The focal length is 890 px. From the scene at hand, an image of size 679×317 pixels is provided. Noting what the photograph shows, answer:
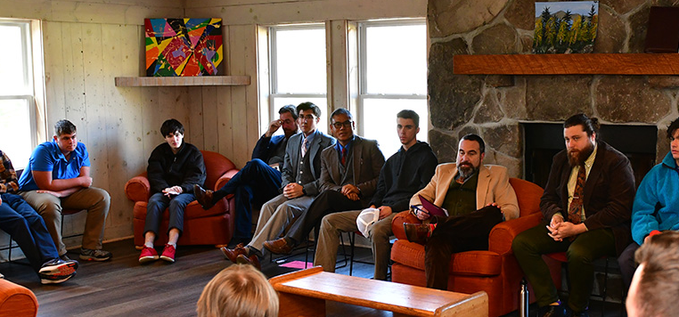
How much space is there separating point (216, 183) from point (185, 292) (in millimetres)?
2171

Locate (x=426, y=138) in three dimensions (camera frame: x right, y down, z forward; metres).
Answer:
(0.71, -0.16, 7.21)

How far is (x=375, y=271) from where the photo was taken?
19.3ft

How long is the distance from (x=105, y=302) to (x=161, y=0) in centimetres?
371

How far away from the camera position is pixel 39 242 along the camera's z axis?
22.5 feet

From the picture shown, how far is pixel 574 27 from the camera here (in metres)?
6.03

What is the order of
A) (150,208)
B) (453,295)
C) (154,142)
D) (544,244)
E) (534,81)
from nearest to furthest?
1. (453,295)
2. (544,244)
3. (534,81)
4. (150,208)
5. (154,142)

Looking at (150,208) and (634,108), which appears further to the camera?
(150,208)

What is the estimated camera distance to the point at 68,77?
8139mm

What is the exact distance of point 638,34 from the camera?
5.77 metres

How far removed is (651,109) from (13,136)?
5300 mm

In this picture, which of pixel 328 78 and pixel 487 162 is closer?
pixel 487 162

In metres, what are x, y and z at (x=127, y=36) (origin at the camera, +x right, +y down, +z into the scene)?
(-1.92, -1.11, 8.56)

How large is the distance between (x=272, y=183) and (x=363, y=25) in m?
1.57

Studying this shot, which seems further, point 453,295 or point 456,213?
point 456,213

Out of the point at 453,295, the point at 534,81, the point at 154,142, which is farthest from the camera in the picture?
the point at 154,142

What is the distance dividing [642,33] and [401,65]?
229 cm

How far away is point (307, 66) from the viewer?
26.9 ft

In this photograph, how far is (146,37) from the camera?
863 centimetres

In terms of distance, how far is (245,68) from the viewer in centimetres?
856

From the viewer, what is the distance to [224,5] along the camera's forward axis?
866cm

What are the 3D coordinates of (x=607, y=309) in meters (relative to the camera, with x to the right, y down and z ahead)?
(1.71, 0.97, 5.50)

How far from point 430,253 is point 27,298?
2308mm
